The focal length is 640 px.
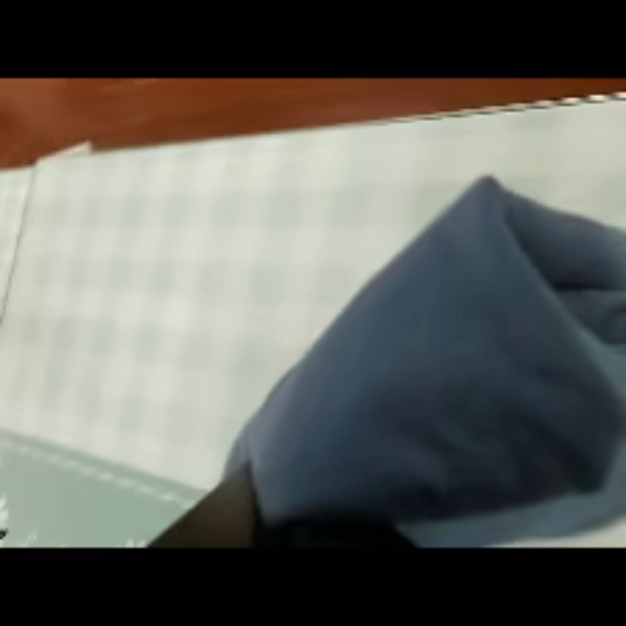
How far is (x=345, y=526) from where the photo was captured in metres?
0.140

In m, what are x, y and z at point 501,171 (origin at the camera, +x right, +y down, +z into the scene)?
(0.189, -0.145, 0.528)

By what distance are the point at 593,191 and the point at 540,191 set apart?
0.038 metres

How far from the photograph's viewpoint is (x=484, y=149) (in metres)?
0.535

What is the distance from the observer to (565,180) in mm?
499

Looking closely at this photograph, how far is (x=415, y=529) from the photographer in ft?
0.439

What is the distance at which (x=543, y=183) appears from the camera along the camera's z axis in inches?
20.01

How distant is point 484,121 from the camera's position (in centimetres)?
53.7

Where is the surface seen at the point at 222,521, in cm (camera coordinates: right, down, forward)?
(-1.1, 3.9, 14.2)

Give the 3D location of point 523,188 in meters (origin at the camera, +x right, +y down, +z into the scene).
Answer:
(0.201, -0.127, 0.512)

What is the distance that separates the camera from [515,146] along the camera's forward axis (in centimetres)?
52.4

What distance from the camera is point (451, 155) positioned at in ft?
1.809

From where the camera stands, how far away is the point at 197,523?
5.66 inches
